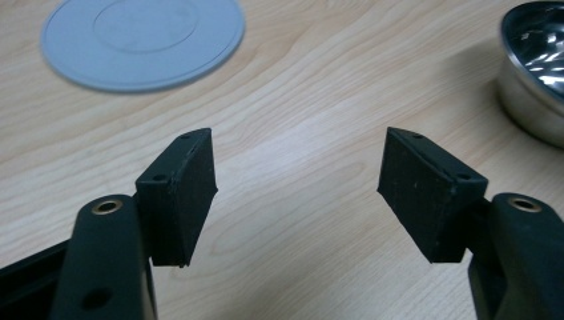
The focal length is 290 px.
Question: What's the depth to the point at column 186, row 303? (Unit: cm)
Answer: The depth is 14 centimeters.

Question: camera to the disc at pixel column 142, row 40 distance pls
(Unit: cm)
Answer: That's 23 centimeters.

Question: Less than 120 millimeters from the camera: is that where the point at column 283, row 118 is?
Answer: nope

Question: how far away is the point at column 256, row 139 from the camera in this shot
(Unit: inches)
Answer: Close to 7 inches.

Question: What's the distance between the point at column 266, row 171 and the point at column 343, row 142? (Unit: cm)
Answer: Estimated: 6 centimeters.

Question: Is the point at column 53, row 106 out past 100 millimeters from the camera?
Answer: yep

